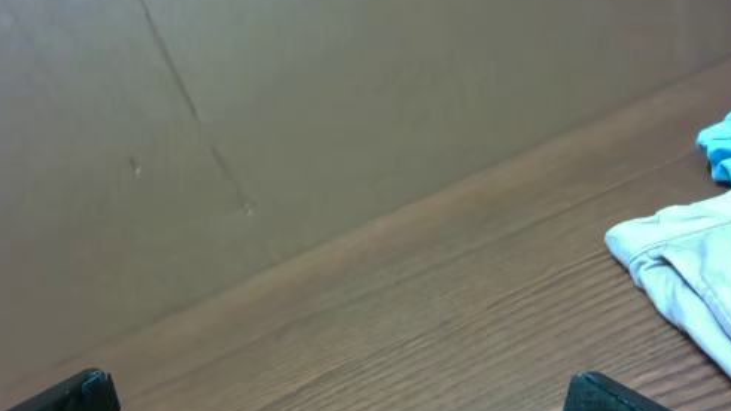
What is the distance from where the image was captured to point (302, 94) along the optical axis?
59.6 centimetres

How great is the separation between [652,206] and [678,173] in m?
0.058

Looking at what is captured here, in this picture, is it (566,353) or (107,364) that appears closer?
(566,353)

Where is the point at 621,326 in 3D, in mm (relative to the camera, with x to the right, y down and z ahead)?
(171, 81, 329)

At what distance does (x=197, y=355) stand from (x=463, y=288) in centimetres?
30.4

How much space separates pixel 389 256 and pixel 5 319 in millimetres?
536

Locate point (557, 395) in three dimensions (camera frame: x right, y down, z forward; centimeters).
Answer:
(11.9, 11.8, 30.2)

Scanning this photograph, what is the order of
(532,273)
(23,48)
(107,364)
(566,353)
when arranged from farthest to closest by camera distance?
(107,364) > (23,48) > (532,273) > (566,353)

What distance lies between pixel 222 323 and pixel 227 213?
145 millimetres

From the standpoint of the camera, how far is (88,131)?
572 mm

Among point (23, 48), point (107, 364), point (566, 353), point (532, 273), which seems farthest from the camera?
point (107, 364)

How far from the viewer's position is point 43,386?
2.021 ft

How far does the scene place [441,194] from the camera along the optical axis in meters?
0.634

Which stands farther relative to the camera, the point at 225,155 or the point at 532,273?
the point at 225,155

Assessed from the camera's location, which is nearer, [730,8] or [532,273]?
[532,273]

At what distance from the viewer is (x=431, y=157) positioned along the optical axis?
2.109ft

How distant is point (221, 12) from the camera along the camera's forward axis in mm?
555

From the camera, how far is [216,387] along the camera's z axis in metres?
0.455

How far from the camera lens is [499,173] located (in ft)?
2.025

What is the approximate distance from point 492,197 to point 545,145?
0.127 metres

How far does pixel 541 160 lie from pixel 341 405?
39.2cm

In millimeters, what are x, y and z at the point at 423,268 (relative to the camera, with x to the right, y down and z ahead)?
(58, 64, 494)

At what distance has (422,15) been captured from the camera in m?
0.589
